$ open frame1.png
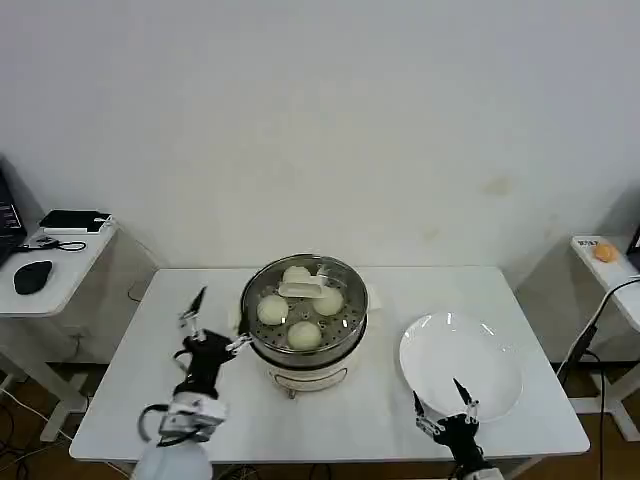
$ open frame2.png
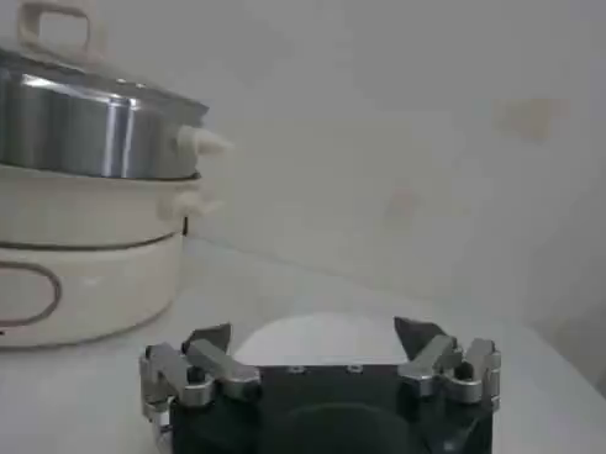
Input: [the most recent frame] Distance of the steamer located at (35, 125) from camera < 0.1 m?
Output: Nope.
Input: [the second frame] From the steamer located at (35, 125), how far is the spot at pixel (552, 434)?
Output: Approx. 0.499 m.
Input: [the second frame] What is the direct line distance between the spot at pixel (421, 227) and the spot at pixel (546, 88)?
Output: Approx. 0.270 m.
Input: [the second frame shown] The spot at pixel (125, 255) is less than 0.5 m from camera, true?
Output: Yep.
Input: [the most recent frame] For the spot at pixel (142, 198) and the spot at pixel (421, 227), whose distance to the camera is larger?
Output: The spot at pixel (421, 227).
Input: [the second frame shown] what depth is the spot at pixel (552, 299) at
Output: Approx. 0.647 m.
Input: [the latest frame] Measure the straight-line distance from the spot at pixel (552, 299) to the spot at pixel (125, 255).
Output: Approx. 0.639 m.
